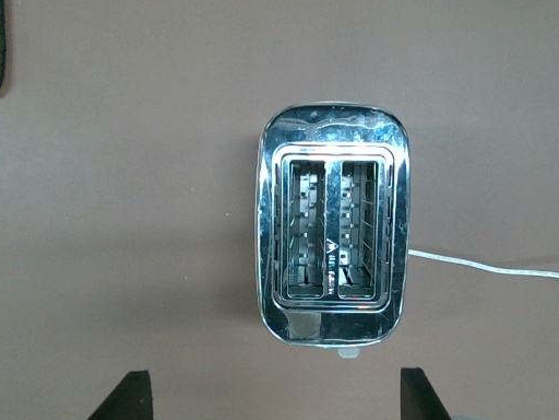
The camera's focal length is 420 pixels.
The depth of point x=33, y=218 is 62 cm.
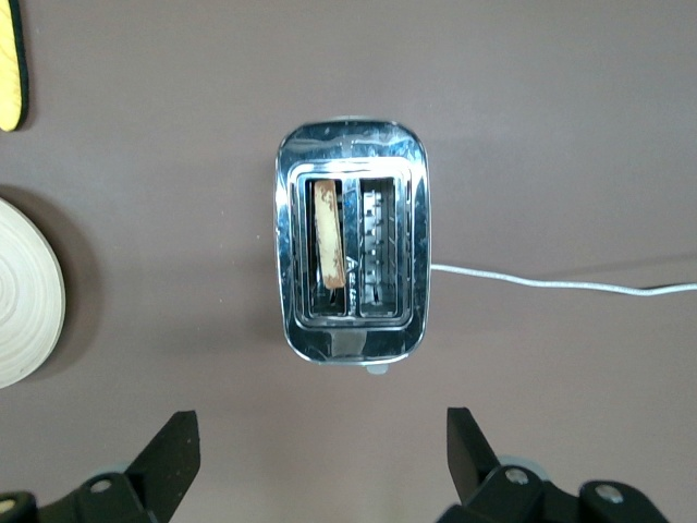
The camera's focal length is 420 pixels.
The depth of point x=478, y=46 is 55 cm.
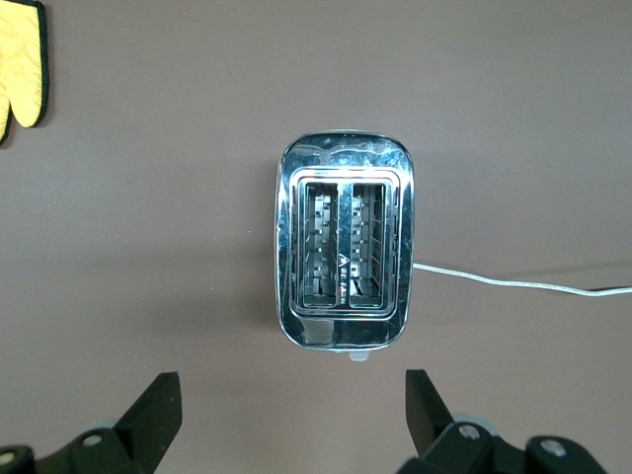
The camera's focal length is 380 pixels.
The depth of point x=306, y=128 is 58 cm.
